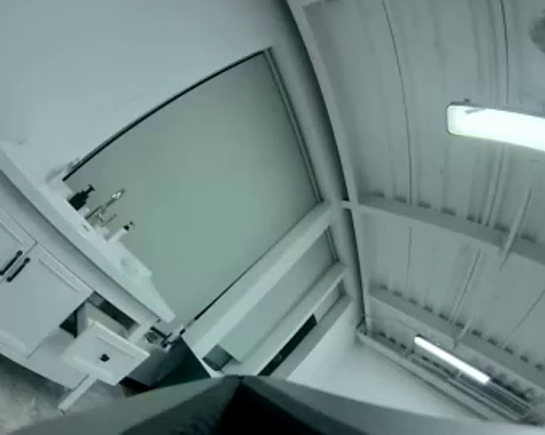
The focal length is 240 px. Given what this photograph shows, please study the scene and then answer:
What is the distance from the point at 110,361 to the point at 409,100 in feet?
7.784

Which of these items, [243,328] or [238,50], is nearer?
[238,50]

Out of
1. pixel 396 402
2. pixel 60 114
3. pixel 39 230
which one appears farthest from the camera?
pixel 396 402

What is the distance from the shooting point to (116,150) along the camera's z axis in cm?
125.5

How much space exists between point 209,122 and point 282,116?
701 mm

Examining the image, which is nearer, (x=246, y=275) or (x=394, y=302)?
(x=246, y=275)

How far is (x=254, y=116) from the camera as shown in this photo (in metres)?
1.875

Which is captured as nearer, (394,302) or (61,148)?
(61,148)

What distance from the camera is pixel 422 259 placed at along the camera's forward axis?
252.7 cm

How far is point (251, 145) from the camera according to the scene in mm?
1911

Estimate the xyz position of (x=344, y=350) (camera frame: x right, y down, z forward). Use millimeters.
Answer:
(1393, 2411, 3990)

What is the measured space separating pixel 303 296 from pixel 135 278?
216.9cm

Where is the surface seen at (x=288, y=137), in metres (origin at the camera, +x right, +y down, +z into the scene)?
(0.149, -0.720, 2.166)

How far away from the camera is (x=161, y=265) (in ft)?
5.256

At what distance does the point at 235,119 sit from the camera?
1.763 meters

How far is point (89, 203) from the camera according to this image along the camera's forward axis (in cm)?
119.7

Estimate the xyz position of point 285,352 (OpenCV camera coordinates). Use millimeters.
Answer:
(217, 1890, 3079)

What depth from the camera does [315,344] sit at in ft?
10.300

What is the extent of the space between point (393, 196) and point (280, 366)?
102.66 inches

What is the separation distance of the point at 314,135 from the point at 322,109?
0.241m

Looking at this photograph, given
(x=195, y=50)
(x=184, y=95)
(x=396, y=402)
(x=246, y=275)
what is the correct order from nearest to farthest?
(x=195, y=50), (x=184, y=95), (x=246, y=275), (x=396, y=402)

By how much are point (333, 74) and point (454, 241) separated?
1844 mm

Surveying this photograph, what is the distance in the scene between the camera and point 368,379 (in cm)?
357.5
